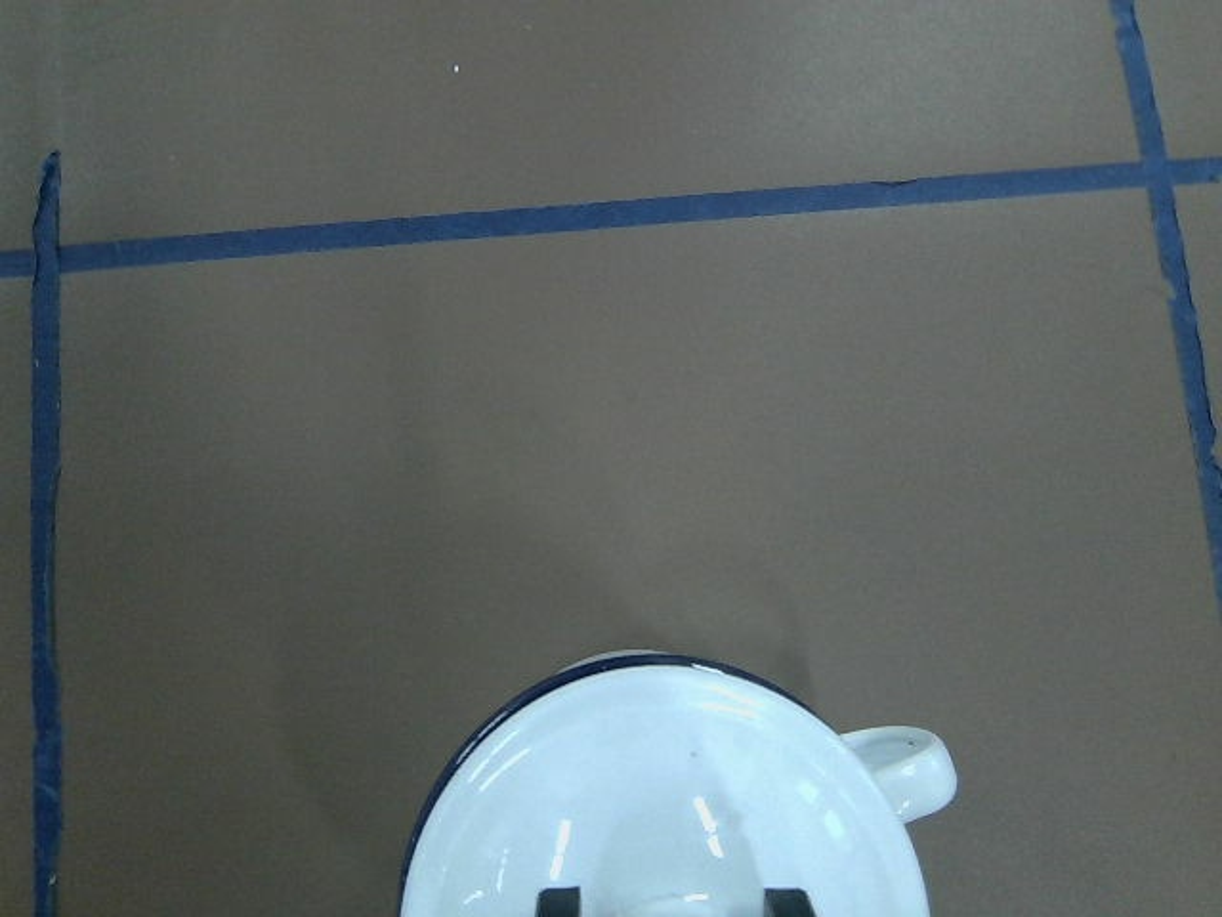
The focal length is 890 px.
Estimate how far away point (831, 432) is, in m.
0.306
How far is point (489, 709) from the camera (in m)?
0.293
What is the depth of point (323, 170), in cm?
31.6
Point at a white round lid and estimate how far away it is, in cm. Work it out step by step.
Pixel: (659, 784)
Opposite edges: (438, 786), (877, 786)
Span in pixels = 877 - 438 = 439 px
Real span ≈ 10.1 cm
Depth = focal length * real span / span in pixels = 890 * 10.1 / 439 = 20.5 cm
